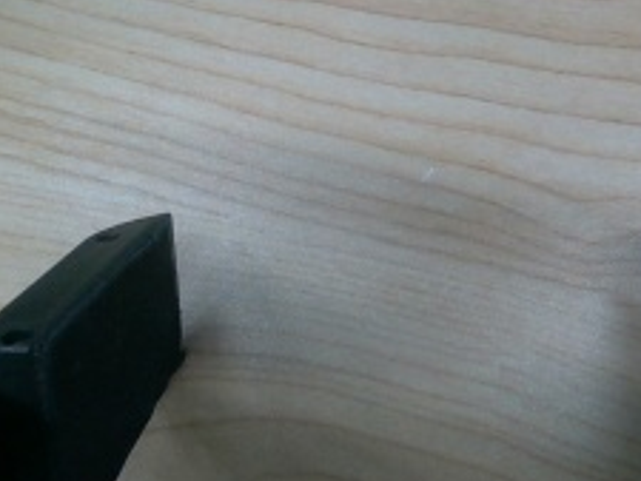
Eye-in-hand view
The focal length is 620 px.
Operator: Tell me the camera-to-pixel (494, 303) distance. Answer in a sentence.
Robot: The z-distance from the camera to pixel (494, 303) is 0.104 meters.
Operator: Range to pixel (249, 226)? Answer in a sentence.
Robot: Pixel (249, 226) has a depth from the camera of 0.113 meters.
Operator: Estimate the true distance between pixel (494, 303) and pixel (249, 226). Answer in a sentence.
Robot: As the crow flies, pixel (494, 303) to pixel (249, 226) is 0.045 meters.
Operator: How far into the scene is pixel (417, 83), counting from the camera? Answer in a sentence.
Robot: The range from the camera to pixel (417, 83) is 0.125 meters.
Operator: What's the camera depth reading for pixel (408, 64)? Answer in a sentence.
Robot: Along the camera's viewing axis, pixel (408, 64) is 0.127 meters out.
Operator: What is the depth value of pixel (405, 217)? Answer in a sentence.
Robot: Relative to the camera, pixel (405, 217) sits at a depth of 0.112 meters.
